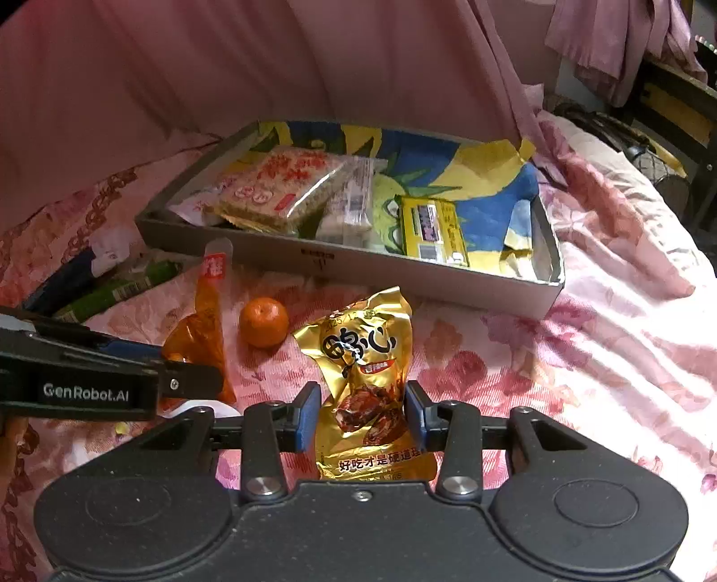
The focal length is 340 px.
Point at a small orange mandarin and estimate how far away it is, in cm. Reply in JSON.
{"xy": [263, 321], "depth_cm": 20.4}
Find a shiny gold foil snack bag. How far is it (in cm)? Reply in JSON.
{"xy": [363, 358], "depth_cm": 14.6}
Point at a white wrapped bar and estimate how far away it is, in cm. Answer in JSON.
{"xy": [354, 202], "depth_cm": 25.3}
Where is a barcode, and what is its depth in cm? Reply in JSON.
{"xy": [430, 228], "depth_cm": 26.3}
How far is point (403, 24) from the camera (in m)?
0.359
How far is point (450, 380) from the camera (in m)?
0.208
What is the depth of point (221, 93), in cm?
40.0
